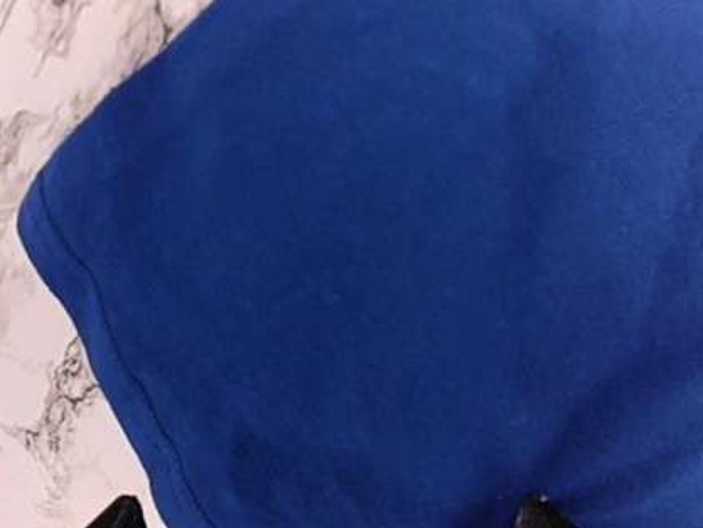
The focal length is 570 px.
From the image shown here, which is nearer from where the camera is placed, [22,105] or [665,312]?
[665,312]

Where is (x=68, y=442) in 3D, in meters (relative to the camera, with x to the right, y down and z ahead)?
(-0.091, 0.059, 0.164)

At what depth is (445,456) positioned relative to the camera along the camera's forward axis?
9.6 cm

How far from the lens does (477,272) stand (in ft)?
0.290

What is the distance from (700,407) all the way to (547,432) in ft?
0.082

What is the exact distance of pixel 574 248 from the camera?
0.263ft

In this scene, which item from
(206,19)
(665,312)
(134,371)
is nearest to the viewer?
(665,312)

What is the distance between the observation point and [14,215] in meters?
0.154

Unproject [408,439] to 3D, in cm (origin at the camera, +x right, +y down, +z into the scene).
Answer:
(1.0, 3.1, 9.9)

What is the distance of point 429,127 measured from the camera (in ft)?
0.297

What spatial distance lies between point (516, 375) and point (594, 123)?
1.59 inches

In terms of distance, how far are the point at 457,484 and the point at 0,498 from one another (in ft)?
0.714

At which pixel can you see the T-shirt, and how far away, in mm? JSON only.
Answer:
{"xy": [503, 210], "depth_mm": 86}

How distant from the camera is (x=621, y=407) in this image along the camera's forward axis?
79mm

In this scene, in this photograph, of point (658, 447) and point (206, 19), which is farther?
point (206, 19)

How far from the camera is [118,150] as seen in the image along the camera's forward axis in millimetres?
125

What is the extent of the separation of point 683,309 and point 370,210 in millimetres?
53

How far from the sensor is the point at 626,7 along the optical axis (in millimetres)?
72
